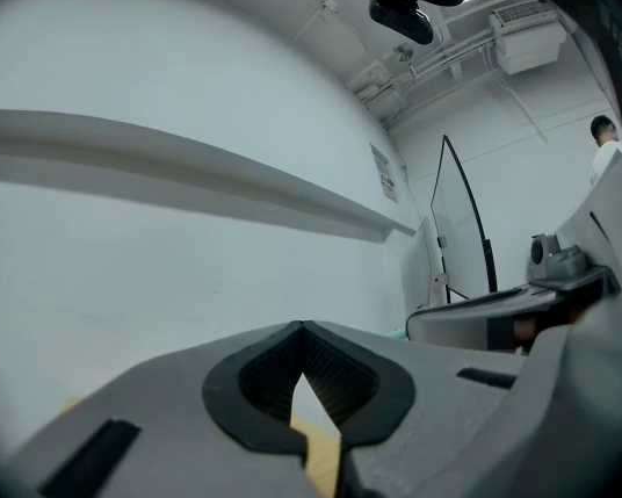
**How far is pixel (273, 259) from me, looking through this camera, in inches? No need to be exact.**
28

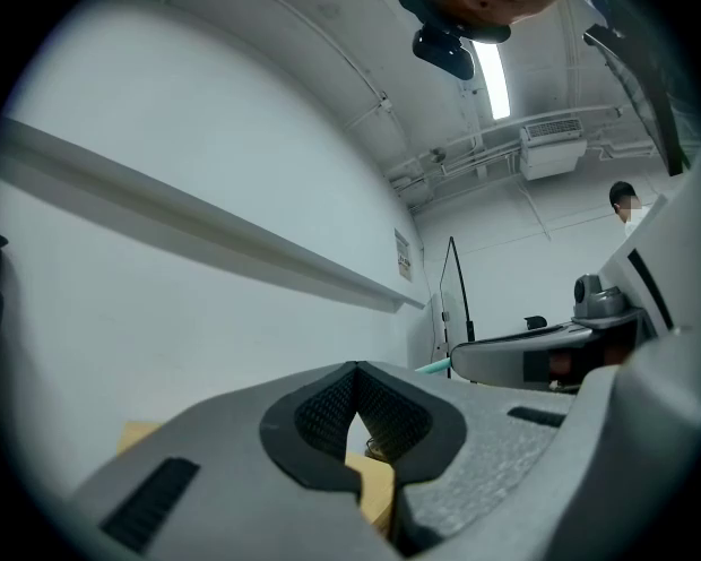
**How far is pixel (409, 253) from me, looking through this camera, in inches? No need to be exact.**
85

